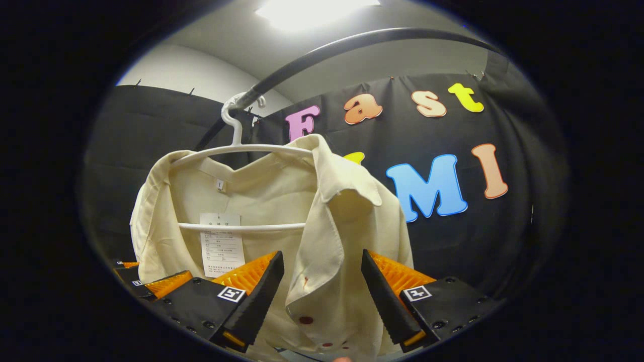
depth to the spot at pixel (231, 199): 17.0 cm
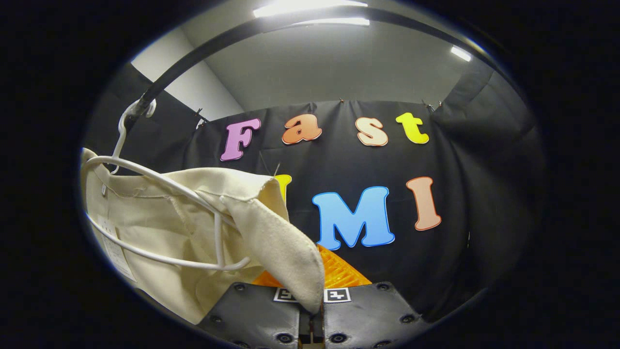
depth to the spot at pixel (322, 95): 226.5 cm
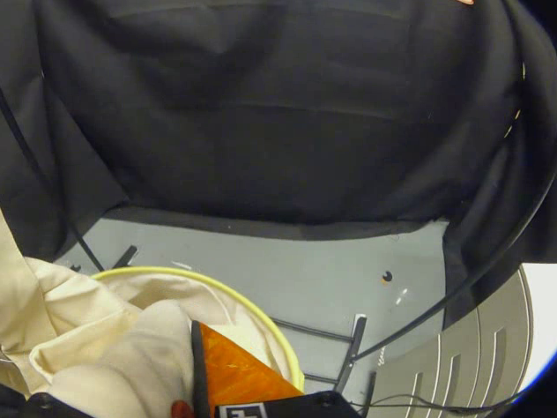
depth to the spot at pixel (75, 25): 50.6 cm
